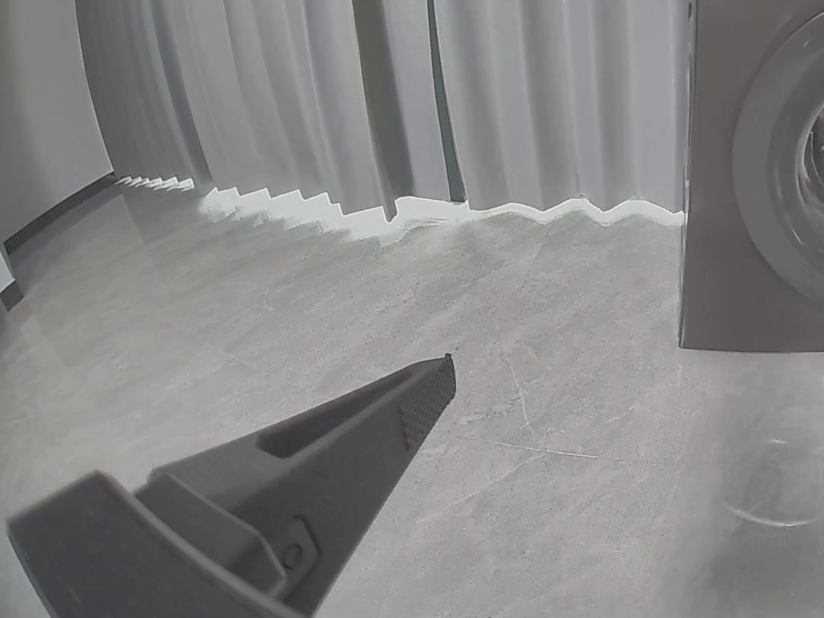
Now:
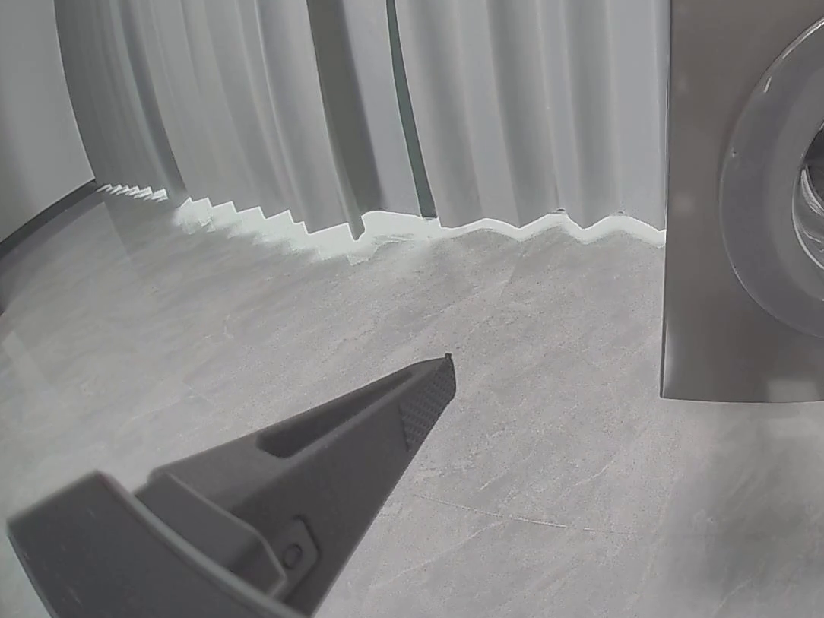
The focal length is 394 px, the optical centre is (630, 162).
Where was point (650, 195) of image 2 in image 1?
[665, 180]
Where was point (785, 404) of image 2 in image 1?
[790, 354]
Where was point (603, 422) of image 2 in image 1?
[629, 370]
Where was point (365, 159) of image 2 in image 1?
[400, 146]
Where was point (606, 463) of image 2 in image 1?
[634, 404]
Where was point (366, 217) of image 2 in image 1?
[399, 202]
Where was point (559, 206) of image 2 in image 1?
[580, 192]
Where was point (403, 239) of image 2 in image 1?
[432, 223]
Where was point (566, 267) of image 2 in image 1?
[589, 243]
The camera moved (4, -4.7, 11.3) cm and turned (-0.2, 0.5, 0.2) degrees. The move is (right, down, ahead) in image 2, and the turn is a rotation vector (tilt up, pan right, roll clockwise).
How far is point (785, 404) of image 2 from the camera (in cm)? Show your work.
Same point in image 1: (790, 354)
Lens distortion: too large to triangulate
Estimated depth ≈ 62.8 cm
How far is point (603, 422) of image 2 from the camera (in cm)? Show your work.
Same point in image 1: (629, 370)
Lens distortion: too large to triangulate
Estimated depth ≈ 61.9 cm
